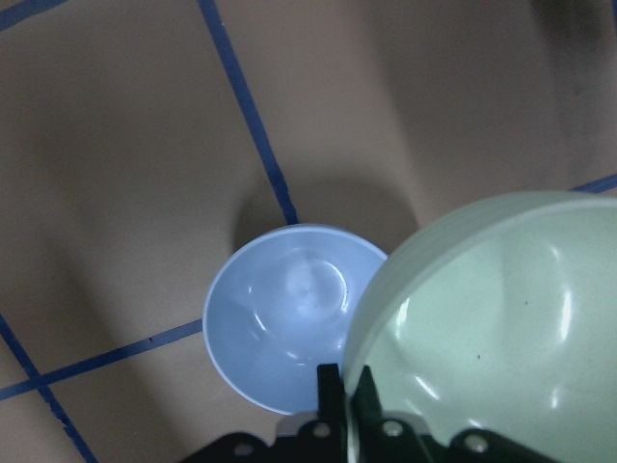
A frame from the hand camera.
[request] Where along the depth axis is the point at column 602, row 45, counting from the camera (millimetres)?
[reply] 270 mm
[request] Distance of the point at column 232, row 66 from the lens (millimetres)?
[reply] 268 mm
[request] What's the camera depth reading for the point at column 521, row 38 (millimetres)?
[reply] 268 mm
